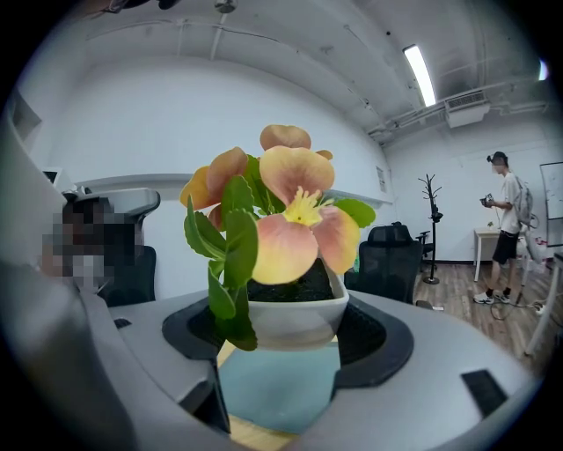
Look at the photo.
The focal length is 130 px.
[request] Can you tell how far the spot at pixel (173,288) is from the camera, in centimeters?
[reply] approximately 77.4 centimeters
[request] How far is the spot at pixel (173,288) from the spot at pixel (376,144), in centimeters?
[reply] approximately 440.9 centimeters
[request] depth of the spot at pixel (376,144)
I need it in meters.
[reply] approximately 2.602 meters
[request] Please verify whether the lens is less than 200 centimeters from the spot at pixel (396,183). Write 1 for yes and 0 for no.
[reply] 0
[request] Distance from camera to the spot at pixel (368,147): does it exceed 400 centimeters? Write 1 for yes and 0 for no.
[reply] 0
